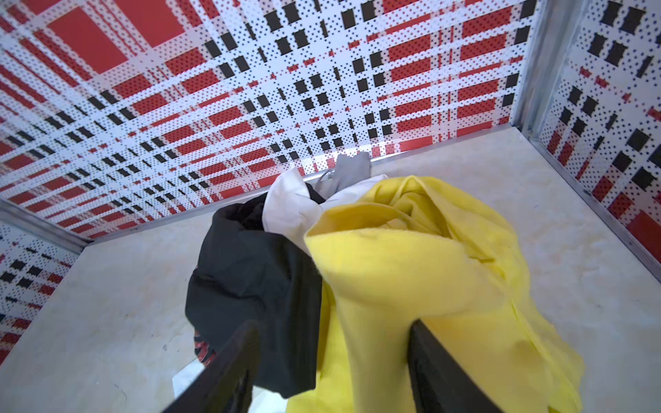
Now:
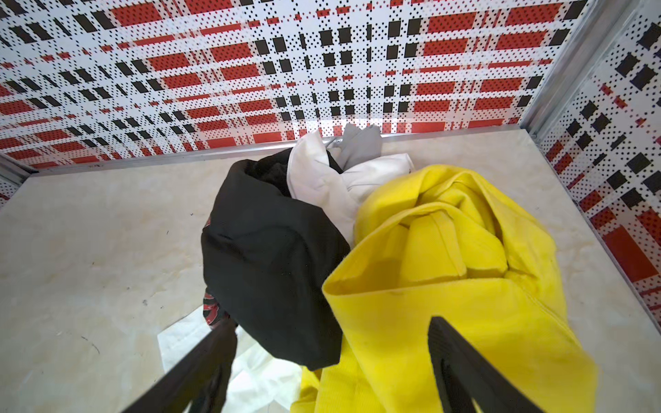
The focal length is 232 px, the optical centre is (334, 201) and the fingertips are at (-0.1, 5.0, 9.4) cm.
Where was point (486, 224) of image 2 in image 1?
[439, 224]
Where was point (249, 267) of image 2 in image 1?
[228, 299]
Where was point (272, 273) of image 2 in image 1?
[247, 302]
